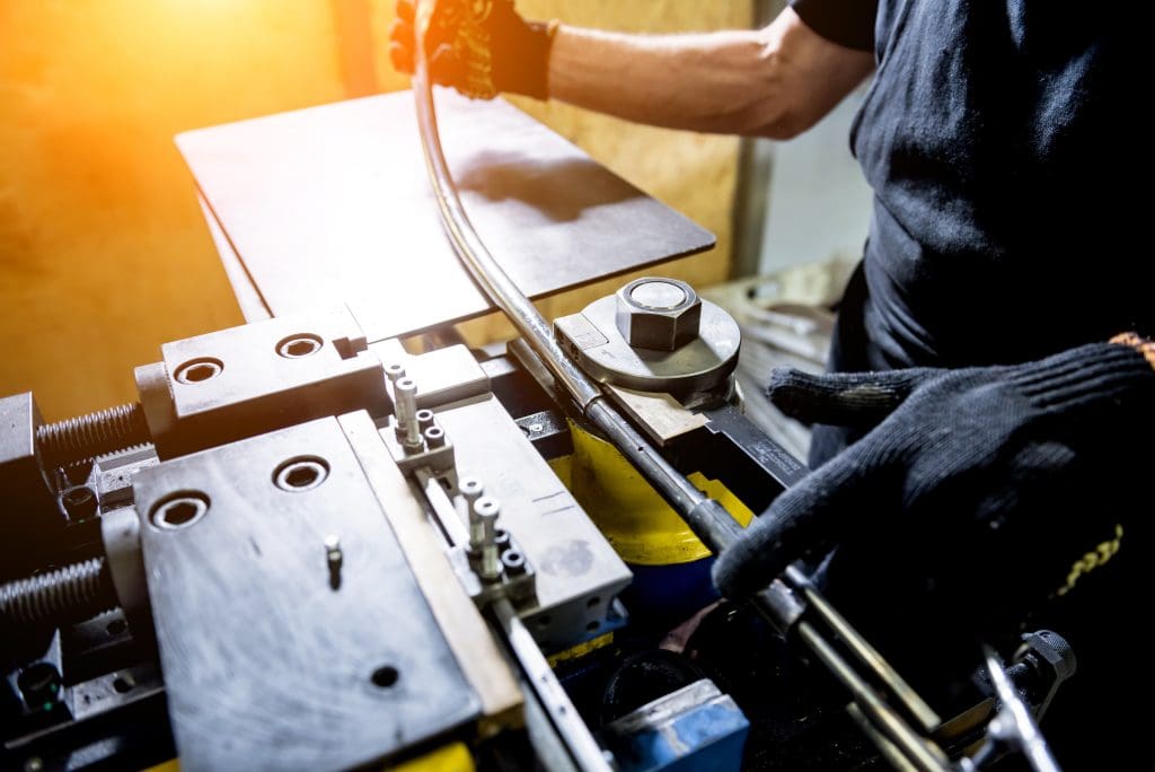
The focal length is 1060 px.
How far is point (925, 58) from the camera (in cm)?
84.8
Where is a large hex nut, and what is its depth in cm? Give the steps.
Location: (659, 314)
Endpoints: (617, 309), (702, 317)
Apparent span = sqrt((702 - 617)^2 + (317 - 309)^2) = 85 px
Real span ≈ 5.7 cm
Distance = focal length * real span / apparent span = 1060 * 5.7 / 85 = 71.1 cm
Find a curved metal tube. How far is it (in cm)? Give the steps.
Location: (545, 334)
Endpoints: (417, 36), (712, 549)
Apparent span = sqrt((712 - 417)^2 + (549 - 36)^2) = 592 px
Real span ≈ 42.0 cm
Distance = focal length * real span / apparent span = 1060 * 42.0 / 592 = 75.2 cm
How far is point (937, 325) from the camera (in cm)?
91.7
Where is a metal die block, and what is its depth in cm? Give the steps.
Location: (538, 524)
Endpoints: (469, 401), (598, 630)
Apparent span = sqrt((598 - 469)^2 + (630 - 401)^2) = 263 px
Real span ≈ 15.3 cm
Distance = focal length * real span / apparent span = 1060 * 15.3 / 263 = 61.7 cm
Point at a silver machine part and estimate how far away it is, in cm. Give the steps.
Location: (652, 365)
Endpoints: (557, 334), (737, 359)
Apparent span = sqrt((737 - 557)^2 + (359 - 334)^2) = 182 px
Real span ≈ 12.2 cm
Distance = focal length * real span / apparent span = 1060 * 12.2 / 182 = 71.1 cm
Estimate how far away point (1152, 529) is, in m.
0.922
